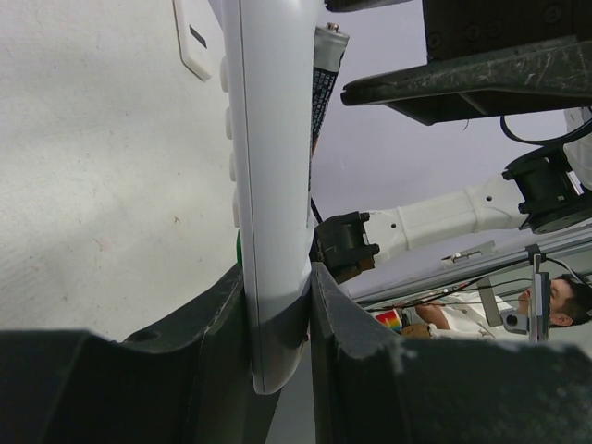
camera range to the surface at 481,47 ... 14 cm.
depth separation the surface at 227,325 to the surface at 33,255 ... 15 cm.
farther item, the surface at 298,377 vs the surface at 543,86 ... The surface at 298,377.
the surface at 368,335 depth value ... 8 cm.
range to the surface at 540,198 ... 42 cm.
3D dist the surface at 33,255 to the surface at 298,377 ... 37 cm.
